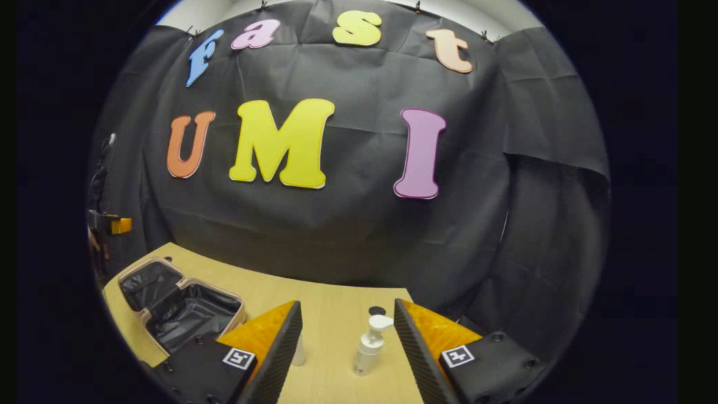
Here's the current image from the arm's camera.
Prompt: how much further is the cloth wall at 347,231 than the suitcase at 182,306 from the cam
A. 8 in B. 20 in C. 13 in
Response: C

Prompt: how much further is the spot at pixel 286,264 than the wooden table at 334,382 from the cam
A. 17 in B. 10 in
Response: A

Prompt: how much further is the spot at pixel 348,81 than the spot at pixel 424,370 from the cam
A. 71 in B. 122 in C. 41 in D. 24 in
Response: D

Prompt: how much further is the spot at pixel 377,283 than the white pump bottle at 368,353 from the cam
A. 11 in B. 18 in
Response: B

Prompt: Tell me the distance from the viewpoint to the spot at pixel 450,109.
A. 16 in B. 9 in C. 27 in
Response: C

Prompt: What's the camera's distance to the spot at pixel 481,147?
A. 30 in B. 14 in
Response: A

